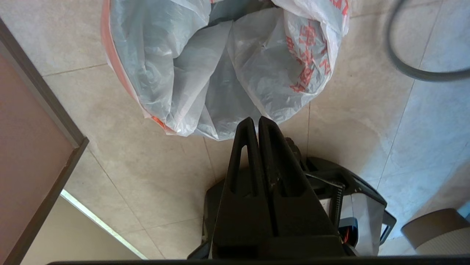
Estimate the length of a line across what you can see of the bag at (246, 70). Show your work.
True size ~ 25.1 cm
Edge pixels: (114, 70), (332, 70)
Size in the image = 332 - 114 = 218 px
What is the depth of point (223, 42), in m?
0.390
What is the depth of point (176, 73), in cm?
32.0
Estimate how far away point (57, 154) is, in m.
0.526
